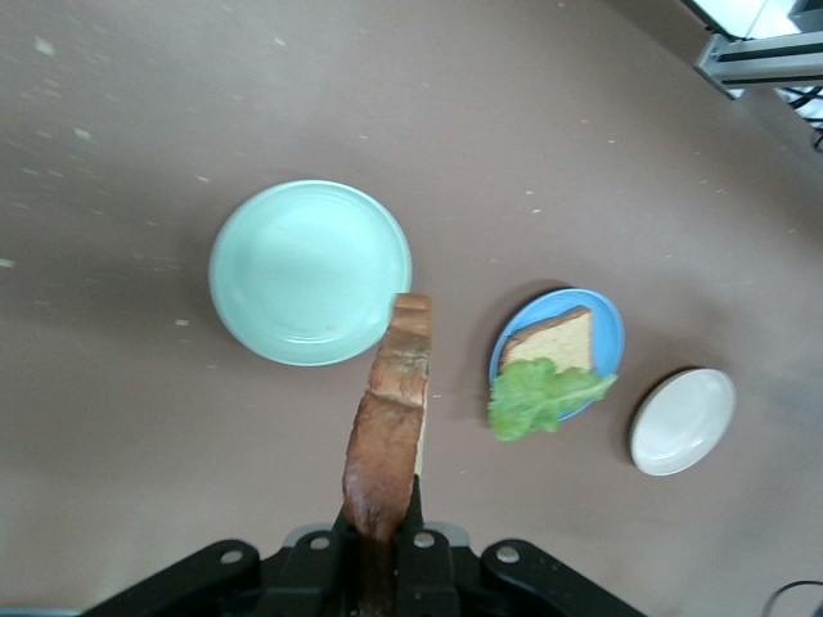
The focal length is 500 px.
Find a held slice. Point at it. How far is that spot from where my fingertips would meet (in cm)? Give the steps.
Where the fingertips would meet: pixel (384, 502), depth: about 16.4 cm
Held slice: pixel (392, 411), depth: about 13.7 cm
Forward = object depth - fingertip depth = 13.7 - 16.4 = -2.7 cm
Right of the fingertips: about 0.4 cm
Down from the fingertips: about -3.5 cm
Straight-line distance = sqrt(forward^2 + right^2 + down^2) = sqrt((-2.7)^2 + 0.4^2 + (-3.5)^2) = 4.4 cm
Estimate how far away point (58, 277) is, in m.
0.452
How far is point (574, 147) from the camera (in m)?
0.574
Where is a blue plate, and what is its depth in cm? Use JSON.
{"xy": [607, 338], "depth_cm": 68.0}
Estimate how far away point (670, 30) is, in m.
0.558
